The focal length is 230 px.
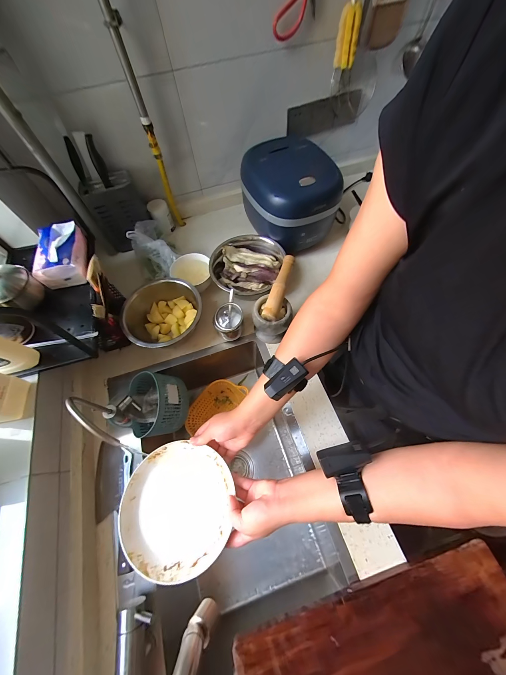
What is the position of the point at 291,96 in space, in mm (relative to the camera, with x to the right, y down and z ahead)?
(118, -730, 711)

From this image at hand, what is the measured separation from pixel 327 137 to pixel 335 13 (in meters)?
0.263

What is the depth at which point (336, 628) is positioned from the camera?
15.59 inches

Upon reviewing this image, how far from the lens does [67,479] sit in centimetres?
49.1

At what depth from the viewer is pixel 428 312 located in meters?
0.232

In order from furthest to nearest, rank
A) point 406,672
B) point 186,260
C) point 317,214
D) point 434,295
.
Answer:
point 186,260 > point 317,214 > point 406,672 > point 434,295

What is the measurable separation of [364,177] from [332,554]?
1.246 meters

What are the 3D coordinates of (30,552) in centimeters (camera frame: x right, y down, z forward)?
(-40.0, 38.7, 42.2)

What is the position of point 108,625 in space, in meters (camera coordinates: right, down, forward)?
(-0.261, 0.519, 0.423)

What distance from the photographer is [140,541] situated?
39.9 centimetres

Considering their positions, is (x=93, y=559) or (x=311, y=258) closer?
(x=93, y=559)

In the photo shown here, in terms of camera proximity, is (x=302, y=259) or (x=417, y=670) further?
(x=302, y=259)

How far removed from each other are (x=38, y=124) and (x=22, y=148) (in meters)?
0.180

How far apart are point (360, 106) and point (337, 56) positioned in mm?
166

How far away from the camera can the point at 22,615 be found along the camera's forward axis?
0.385 metres

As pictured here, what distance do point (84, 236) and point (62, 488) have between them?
23.81 inches

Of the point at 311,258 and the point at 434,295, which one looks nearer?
the point at 434,295

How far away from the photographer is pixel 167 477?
0.450 meters

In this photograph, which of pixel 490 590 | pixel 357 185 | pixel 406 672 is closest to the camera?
pixel 406 672

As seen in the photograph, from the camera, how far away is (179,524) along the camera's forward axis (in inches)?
16.41

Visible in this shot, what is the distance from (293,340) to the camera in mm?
404

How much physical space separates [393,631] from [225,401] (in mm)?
590

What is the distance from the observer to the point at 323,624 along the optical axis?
0.399m
